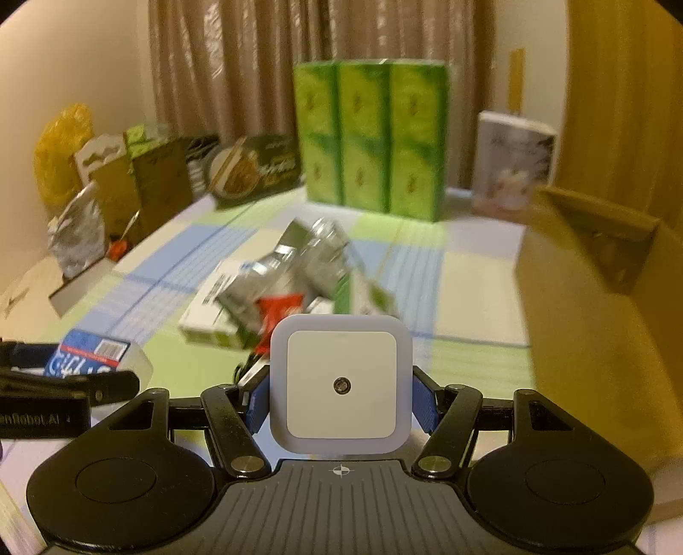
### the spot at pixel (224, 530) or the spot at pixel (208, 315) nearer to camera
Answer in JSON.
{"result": "spot at pixel (224, 530)"}

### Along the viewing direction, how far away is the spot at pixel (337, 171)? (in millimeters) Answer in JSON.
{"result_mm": 519}

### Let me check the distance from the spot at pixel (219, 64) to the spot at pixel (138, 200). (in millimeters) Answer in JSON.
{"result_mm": 873}

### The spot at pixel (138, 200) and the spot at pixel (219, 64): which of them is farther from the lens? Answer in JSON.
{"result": "spot at pixel (219, 64)"}

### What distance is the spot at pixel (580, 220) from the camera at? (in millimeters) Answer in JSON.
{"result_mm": 302}

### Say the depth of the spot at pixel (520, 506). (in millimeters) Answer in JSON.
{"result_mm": 41}

